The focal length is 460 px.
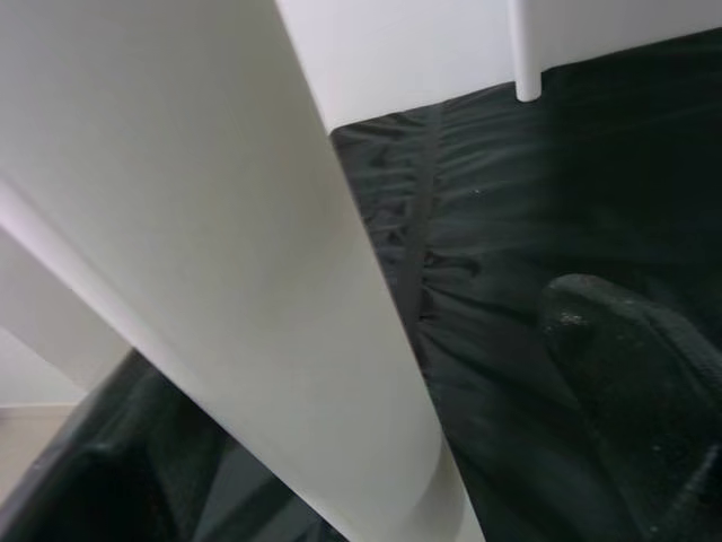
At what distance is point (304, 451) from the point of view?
6.7 cm

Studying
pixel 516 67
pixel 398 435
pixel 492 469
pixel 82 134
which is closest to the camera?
pixel 82 134

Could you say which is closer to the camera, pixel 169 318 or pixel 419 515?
pixel 169 318

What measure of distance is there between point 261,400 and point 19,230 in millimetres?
35

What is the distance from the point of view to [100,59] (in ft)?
0.161

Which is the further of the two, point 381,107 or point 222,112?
point 381,107

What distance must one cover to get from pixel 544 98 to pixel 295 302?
0.515m

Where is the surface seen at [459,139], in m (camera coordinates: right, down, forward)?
(0.099, -0.138, 0.487)

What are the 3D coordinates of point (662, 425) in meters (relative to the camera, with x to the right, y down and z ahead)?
(0.041, 0.022, 0.063)

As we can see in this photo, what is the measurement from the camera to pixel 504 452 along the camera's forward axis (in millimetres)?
232

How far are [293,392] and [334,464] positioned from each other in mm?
16

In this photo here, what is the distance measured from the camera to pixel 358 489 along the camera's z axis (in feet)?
0.251

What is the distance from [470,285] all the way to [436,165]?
0.594 ft

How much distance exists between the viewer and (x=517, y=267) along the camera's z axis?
1.049 feet

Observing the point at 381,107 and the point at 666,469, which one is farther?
the point at 381,107

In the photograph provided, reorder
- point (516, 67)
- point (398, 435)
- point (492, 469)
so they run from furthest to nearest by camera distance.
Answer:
point (516, 67) > point (492, 469) > point (398, 435)

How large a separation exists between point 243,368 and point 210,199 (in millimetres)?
23

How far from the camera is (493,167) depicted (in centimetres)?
42.6

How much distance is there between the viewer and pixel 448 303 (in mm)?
317

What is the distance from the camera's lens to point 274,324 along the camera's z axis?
6.0cm

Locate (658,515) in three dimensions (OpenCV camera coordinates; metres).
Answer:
(0.041, 0.035, 0.064)

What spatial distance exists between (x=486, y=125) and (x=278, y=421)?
483mm

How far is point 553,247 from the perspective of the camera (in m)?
0.322
